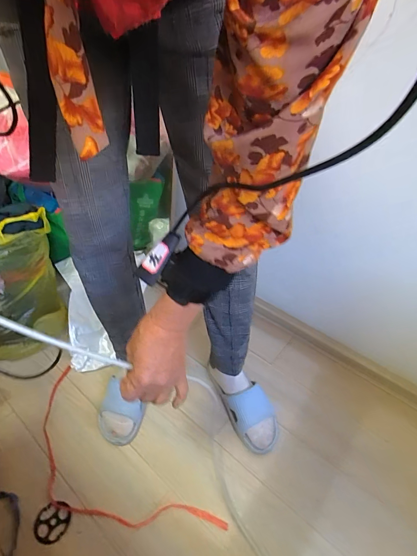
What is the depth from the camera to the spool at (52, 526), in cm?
57.2
